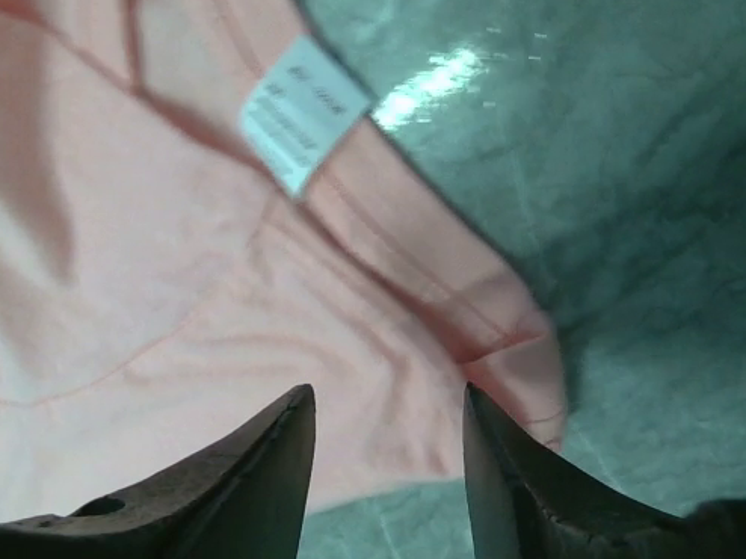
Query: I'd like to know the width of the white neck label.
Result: Around 3.3 cm.
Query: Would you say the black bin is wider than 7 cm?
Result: I don't see a black bin.
